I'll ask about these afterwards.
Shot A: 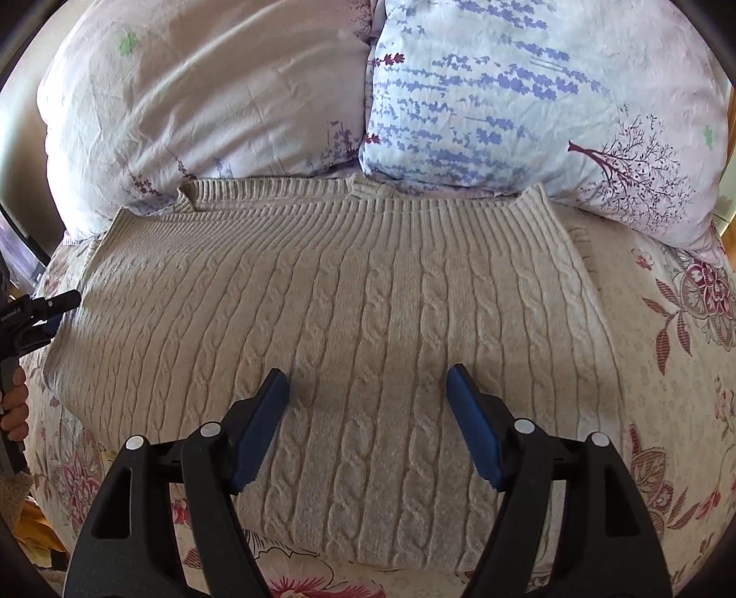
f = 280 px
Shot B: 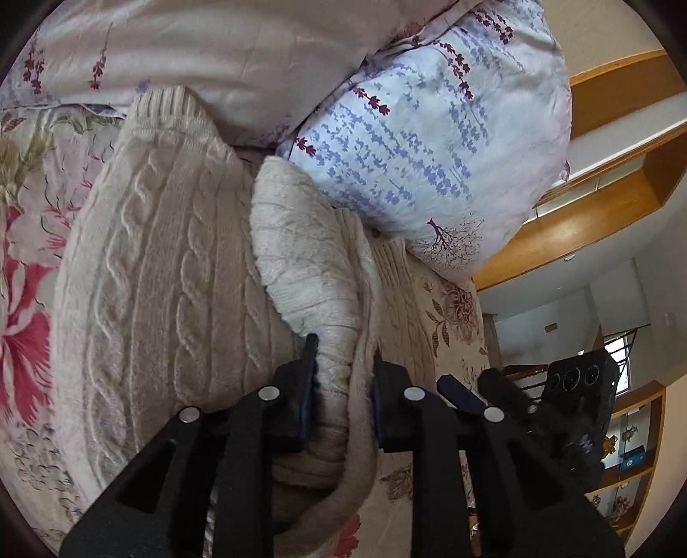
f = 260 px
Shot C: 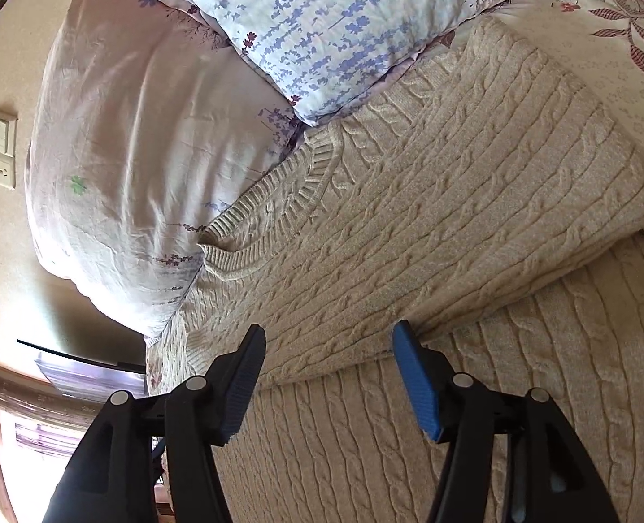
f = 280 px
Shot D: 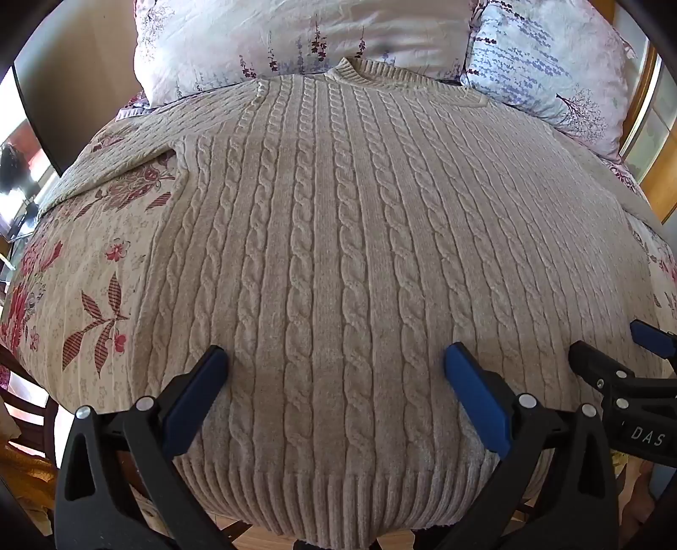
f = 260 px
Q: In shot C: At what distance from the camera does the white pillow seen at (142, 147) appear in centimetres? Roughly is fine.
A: Around 20 centimeters.
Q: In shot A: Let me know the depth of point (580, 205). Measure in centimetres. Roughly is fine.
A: Around 17 centimeters.
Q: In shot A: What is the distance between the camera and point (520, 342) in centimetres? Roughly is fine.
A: Around 12 centimeters.
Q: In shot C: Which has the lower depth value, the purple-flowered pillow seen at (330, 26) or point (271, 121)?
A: The purple-flowered pillow seen at (330, 26).
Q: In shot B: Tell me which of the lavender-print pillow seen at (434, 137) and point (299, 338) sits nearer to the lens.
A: Point (299, 338).
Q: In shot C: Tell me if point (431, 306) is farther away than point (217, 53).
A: No.
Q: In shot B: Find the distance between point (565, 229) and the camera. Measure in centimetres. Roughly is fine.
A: Around 116 centimeters.
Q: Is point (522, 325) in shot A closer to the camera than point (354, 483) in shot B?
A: No.
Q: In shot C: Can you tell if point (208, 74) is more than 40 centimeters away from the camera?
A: No.
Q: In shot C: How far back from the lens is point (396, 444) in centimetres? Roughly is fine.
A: Around 11 centimeters.
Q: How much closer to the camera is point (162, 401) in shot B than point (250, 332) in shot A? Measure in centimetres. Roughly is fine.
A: 7 centimeters.
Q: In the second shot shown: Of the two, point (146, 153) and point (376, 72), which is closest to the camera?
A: Point (146, 153).
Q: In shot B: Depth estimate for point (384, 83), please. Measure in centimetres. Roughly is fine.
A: Around 16 centimeters.
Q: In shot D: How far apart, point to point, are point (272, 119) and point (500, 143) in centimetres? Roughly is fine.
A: Around 23 centimeters.
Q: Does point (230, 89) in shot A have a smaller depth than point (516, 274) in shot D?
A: No.
